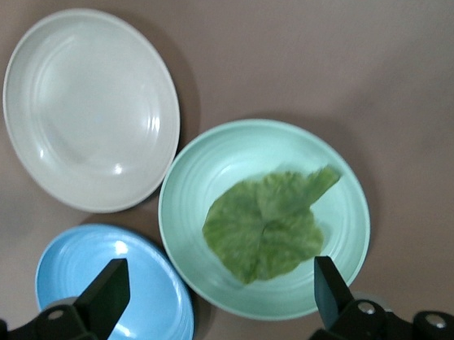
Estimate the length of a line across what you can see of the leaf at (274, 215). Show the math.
True size ≈ 9.4 cm
Edge pixels: (264, 175), (289, 272)
Apparent size = √((289 − 264)² + (272 − 175)²) = 100 px
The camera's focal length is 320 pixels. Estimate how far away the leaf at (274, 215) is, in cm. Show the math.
Distance from the camera = focal length × true size / apparent size = 320 × 9.4 / 100 = 30.1 cm
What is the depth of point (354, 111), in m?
0.279
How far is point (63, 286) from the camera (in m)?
0.375
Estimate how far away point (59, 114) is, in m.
0.333
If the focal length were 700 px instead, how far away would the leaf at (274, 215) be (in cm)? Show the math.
Distance from the camera = focal length × true size / apparent size = 700 × 9.4 / 100 = 65.8 cm
